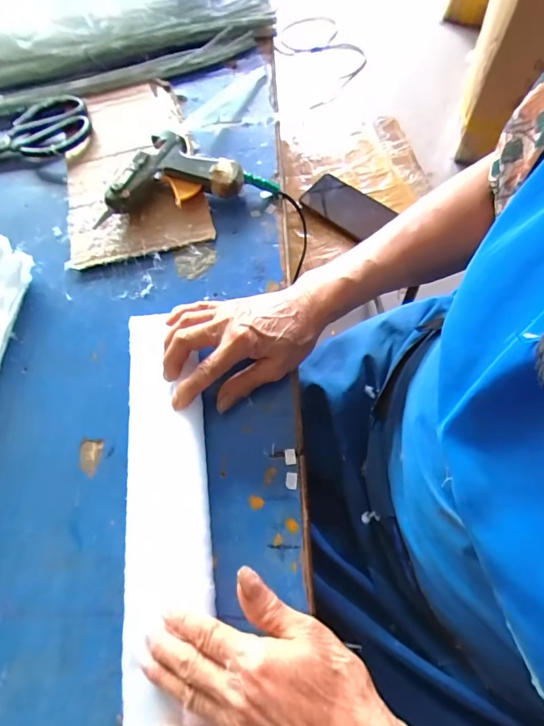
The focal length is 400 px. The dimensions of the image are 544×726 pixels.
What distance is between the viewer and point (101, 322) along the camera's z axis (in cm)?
38.5

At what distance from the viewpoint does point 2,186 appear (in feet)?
1.496

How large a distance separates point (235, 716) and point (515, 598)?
0.548 feet

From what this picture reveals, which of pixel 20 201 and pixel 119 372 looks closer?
pixel 119 372

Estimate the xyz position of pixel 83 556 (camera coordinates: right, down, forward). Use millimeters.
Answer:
(-145, 149, 306)

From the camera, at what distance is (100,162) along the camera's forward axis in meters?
0.456

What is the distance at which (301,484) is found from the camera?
1.035 ft

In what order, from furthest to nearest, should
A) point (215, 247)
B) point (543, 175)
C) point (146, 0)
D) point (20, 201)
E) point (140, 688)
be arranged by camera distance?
point (146, 0) > point (20, 201) > point (215, 247) > point (140, 688) > point (543, 175)

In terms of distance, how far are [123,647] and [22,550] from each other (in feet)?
0.354

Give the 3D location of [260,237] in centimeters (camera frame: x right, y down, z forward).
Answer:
(-1.2, -12.9, 40.8)

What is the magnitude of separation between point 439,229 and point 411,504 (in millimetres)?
216

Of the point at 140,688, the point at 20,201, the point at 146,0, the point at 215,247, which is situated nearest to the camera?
the point at 140,688

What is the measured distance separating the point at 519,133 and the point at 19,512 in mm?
466

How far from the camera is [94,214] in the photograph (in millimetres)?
428

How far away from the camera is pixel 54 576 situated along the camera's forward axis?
30.1cm

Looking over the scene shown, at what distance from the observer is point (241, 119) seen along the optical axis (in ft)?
1.559

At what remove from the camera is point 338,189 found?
688 millimetres

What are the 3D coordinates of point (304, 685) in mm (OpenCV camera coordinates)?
(18, 177, 218)

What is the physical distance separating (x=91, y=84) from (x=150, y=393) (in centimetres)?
42.1

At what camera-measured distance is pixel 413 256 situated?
1.065 feet

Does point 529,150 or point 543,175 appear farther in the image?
point 529,150

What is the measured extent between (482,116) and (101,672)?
1.414 m

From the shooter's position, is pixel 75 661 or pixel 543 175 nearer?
pixel 543 175
